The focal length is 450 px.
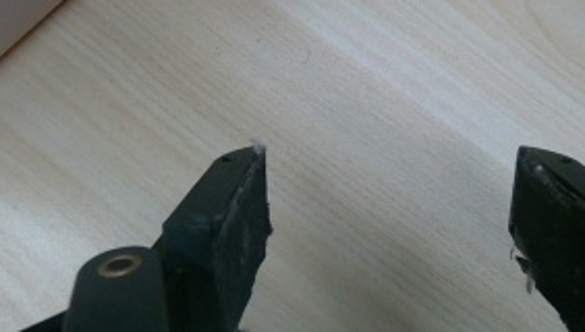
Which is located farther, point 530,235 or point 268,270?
point 268,270

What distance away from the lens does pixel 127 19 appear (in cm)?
15.3

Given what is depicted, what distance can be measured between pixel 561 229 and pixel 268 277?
0.08 metres

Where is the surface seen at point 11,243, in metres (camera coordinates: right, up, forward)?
(-0.077, -0.021, 0.135)

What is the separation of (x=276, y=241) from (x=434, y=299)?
4.9cm

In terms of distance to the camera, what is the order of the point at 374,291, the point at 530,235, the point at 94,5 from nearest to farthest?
the point at 530,235
the point at 374,291
the point at 94,5

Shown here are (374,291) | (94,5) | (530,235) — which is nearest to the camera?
(530,235)

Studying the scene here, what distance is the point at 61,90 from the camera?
147 millimetres

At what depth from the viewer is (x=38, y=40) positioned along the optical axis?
5.96 inches

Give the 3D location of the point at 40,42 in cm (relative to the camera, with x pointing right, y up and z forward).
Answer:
(-7.9, 3.9, 15.1)

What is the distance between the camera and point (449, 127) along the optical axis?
14.1cm

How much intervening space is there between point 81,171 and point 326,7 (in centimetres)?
9.3

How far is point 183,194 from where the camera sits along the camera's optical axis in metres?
0.14

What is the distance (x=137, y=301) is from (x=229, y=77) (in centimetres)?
9.7

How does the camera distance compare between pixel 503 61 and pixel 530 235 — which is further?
pixel 503 61

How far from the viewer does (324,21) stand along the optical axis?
15.1 centimetres

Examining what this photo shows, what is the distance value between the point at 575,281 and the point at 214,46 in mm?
122

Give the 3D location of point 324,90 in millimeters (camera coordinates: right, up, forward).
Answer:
(11, 25, 145)

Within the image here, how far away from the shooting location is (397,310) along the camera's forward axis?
5.00 inches

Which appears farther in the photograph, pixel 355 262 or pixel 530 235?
pixel 355 262

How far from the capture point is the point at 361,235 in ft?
0.44

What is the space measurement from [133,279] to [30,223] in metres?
0.09

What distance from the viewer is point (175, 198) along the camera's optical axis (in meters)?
0.14
